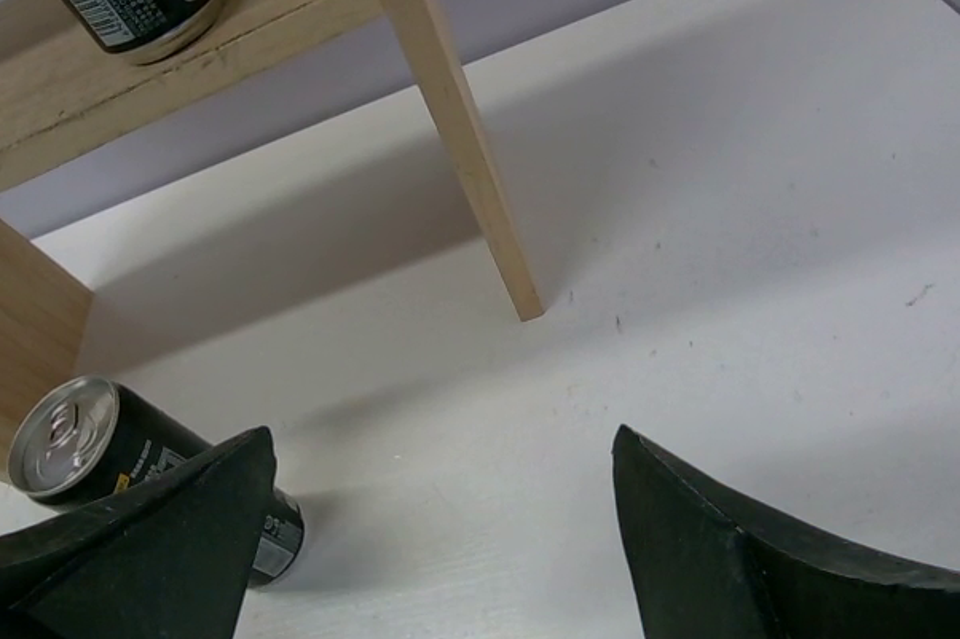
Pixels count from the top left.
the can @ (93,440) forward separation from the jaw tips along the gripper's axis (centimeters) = 5
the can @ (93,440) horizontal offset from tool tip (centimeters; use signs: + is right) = -14
